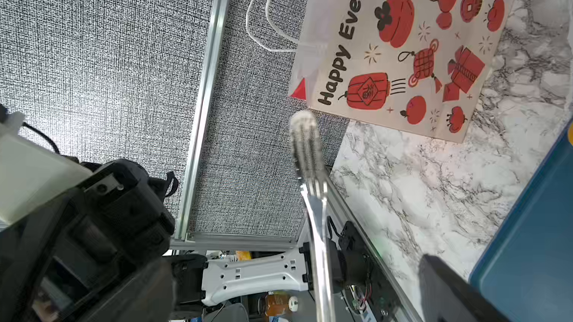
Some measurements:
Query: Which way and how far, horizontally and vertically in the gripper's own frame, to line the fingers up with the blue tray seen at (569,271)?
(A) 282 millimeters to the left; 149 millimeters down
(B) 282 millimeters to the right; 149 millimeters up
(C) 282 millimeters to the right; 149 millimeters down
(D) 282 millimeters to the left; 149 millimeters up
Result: (C)
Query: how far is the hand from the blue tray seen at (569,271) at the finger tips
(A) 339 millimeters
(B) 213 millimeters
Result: (A)
